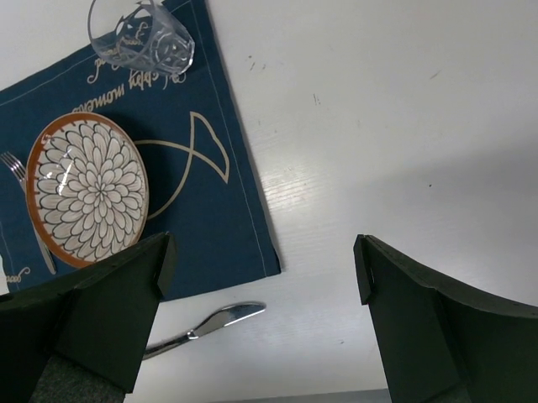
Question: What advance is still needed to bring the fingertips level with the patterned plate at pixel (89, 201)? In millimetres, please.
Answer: Approximately 212 mm.

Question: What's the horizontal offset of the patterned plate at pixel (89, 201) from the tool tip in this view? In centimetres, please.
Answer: Maybe 26.0 cm left.

